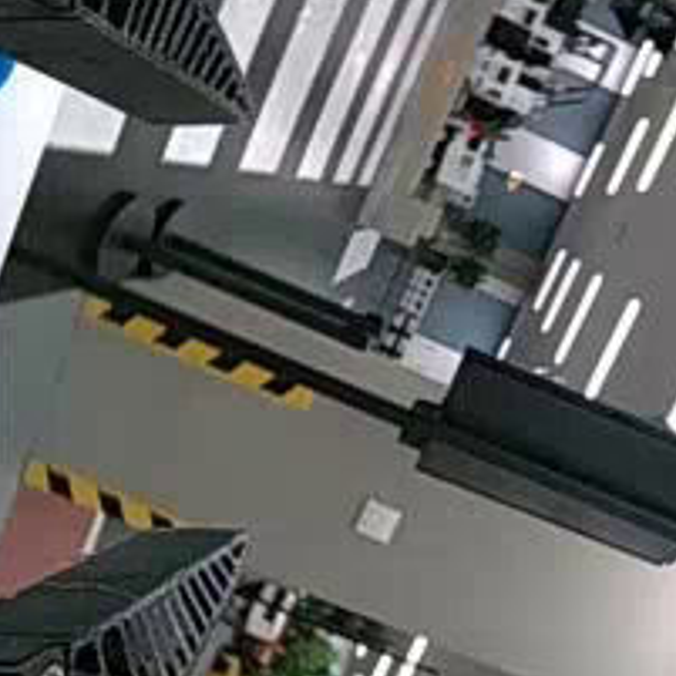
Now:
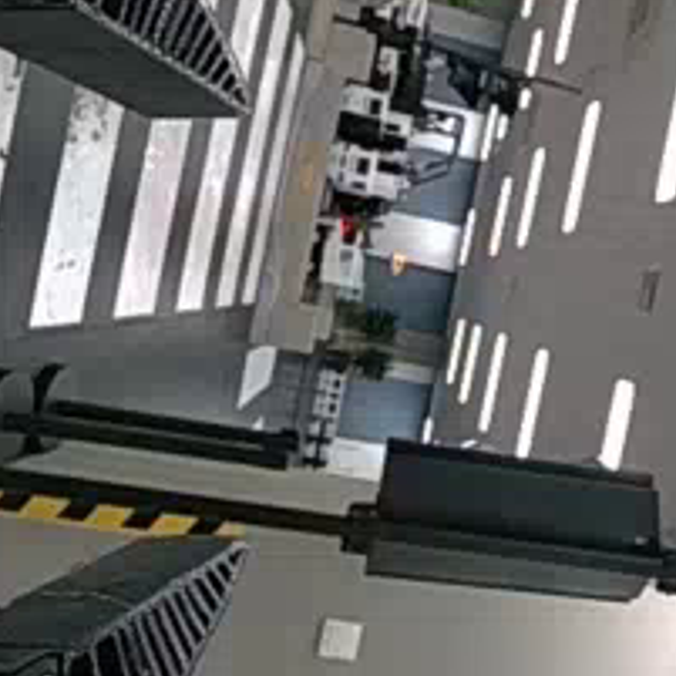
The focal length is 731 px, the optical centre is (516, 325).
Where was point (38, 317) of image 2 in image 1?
[172, 152]
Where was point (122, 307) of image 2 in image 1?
[248, 161]
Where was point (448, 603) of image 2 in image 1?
[486, 517]
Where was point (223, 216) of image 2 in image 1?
[359, 95]
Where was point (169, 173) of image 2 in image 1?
[318, 40]
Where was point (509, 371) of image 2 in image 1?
[597, 312]
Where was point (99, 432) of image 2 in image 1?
[204, 272]
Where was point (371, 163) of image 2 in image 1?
[512, 73]
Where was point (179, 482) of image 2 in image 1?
[265, 337]
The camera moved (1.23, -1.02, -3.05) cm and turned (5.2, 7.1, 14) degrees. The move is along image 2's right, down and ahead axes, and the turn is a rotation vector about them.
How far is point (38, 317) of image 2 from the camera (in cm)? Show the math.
In image 1: (172, 152)
Lens distortion: small
With the camera's turn undone = (172, 152) rotated by (-5.2, -7.1, -14) degrees = (33, 315)
Parallax in x = 33 - 38 = -5 px, too small to triangulate
Depth by eye ≈ 232.9 cm
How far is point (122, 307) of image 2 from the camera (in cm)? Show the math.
In image 1: (248, 161)
Lens distortion: small
With the camera's turn undone = (248, 161) rotated by (-5.2, -7.1, -14) degrees = (119, 305)
Parallax in x = 119 - 122 = -3 px, too small to triangulate
Depth by eye ≈ 305.0 cm
